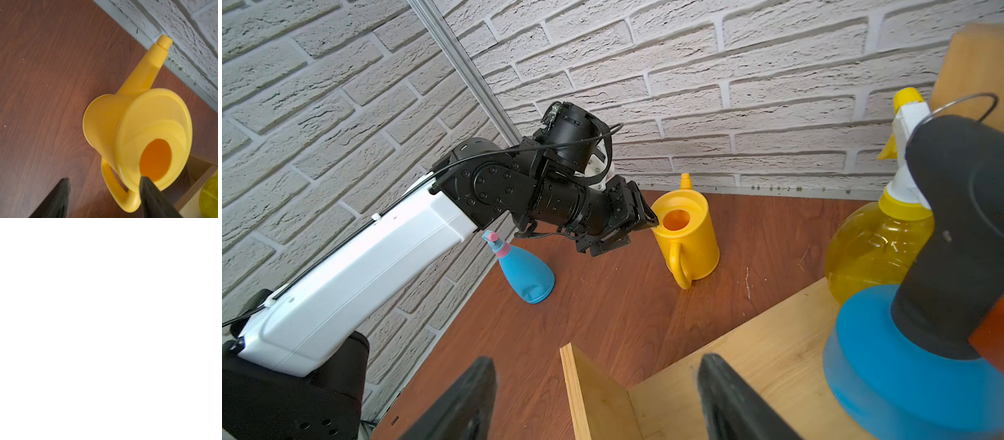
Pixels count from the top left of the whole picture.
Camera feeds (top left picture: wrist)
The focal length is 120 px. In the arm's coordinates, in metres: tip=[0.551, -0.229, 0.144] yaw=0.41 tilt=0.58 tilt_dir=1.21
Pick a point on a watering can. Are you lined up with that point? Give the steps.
Watering can: pixel (141, 132)
Spot straight below the gripper: (75, 139)
Offset right in the picture ≈ 0.030 m
Offset up in the picture ≈ 0.035 m
Picture right, in the arm's axes = (cos(yaw), sin(yaw)) = (cos(0.41), sin(0.41)) = (0.917, 0.399)
Picture up, in the arm's axes = (-sin(yaw), cos(yaw)) = (-0.399, 0.917)
Move = offset right × picture right + offset up × picture up = 0.030 × (0.917, 0.399) + 0.035 × (-0.399, 0.917) = (0.014, 0.044) m
New position = tip + move = (0.551, -0.229) + (0.014, 0.044) = (0.565, -0.185) m
Length of the move = √(0.014² + 0.044²) = 0.046 m
Lined up (within 0.02 m)? 0.046 ≥ 0.02, so no
